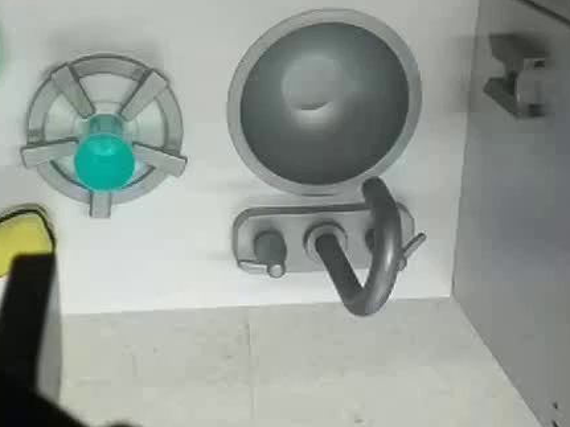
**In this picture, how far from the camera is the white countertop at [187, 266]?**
86.8 centimeters

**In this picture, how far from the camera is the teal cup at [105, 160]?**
76.6 centimeters

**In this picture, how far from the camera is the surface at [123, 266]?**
85.8 centimeters

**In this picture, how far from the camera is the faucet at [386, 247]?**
73.8 centimeters

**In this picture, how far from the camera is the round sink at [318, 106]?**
82.7 centimeters

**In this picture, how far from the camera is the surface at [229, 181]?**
84.2 centimeters

